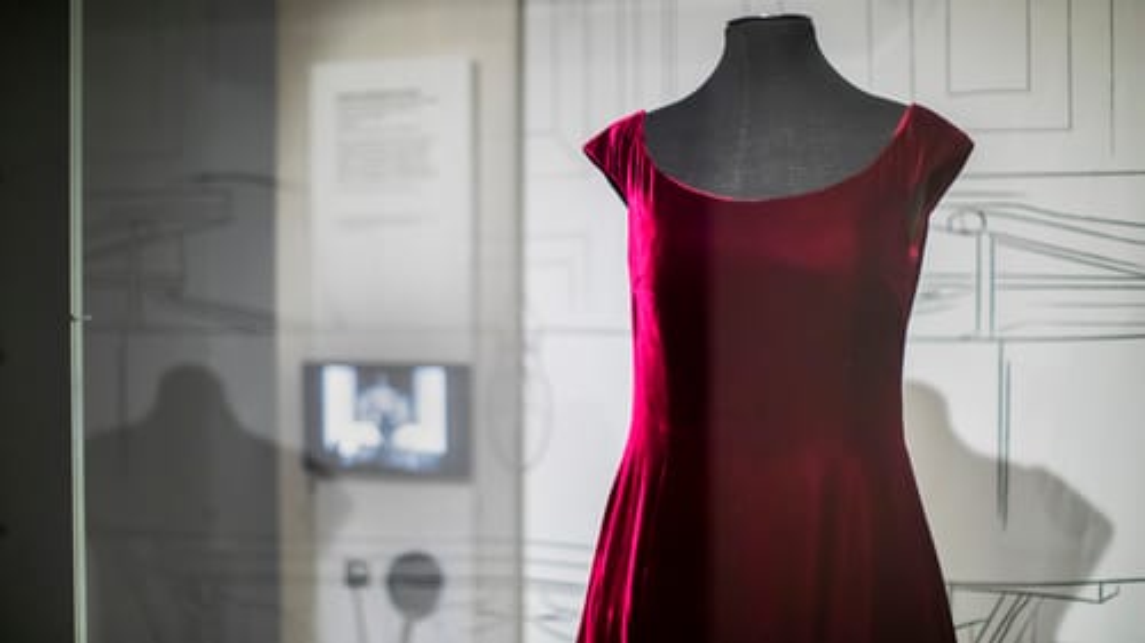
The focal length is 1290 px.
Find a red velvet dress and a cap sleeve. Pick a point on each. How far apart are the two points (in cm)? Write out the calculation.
Red velvet dress: pixel (770, 406), depth ~ 153.1 cm
Cap sleeve: pixel (937, 170), depth ~ 152.5 cm
Gap across the image ~ 34.2 cm
Depth gap = 153.1 - 152.5 = 0.6 cm
Total distance = sqrt(gap across the image**2 + depth gap**2) = sqrt(34.2**2 + 0.6**2) = 34.2 cm
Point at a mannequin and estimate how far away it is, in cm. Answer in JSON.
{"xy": [770, 117], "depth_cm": 153.6}
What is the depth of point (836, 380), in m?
1.51
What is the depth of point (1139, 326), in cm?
152.8
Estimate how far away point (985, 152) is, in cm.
153.8
